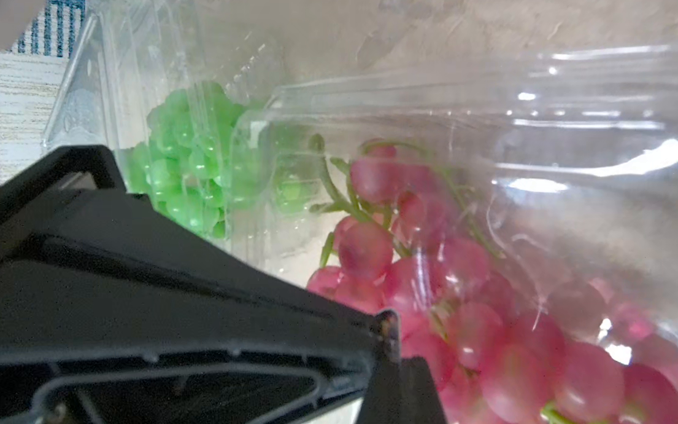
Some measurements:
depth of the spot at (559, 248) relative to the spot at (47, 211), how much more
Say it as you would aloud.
two centimetres

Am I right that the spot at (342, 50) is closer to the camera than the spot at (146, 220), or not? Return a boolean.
false

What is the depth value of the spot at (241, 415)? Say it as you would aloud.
eleven centimetres

